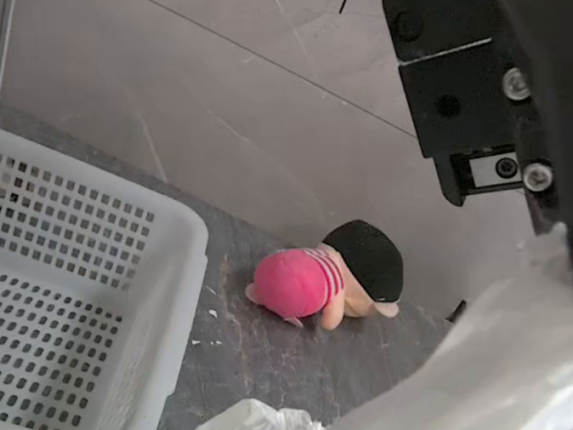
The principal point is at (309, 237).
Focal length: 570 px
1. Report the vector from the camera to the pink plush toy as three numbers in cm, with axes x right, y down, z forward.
(3.7, 6.0, 64.7)
